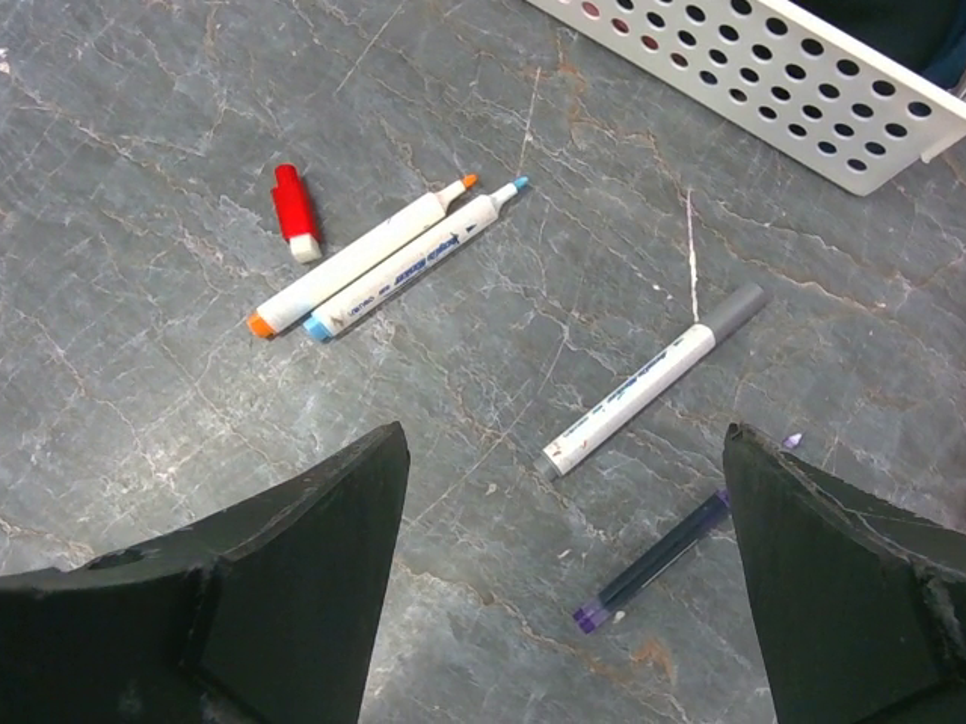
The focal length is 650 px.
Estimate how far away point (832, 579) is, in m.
0.088
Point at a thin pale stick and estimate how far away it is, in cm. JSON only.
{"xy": [690, 234], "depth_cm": 29.1}
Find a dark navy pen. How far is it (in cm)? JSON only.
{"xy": [652, 560], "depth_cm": 26.0}
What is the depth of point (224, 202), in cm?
27.7
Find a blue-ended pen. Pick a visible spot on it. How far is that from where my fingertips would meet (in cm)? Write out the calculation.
Where the fingertips would meet: at (564, 437), depth ≈ 15.0 cm
Blue-ended pen: at (415, 260), depth ≈ 26.9 cm
Ahead = object depth − fingertip depth = 26.9 − 15.0 = 11.9 cm
Right of the fingertips ≈ -6.3 cm
Down from the fingertips ≈ -6.0 cm
Distance = √(ahead² + right² + down²) = √(11.9² + (-6.3)² + (-6.0)²) = 14.7 cm
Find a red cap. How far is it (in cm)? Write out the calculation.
Position in the image: (295, 211)
Opposite edges: (283, 165), (307, 262)
Size in pixels = √((307 − 283)² + (262 − 165)²) = 100 px
Actual size ≈ 4.3 cm
Distance from the camera = focal length × actual size ÷ size in pixels = 650 × 4.3 ÷ 100 = 27.9 cm
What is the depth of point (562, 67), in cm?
30.1
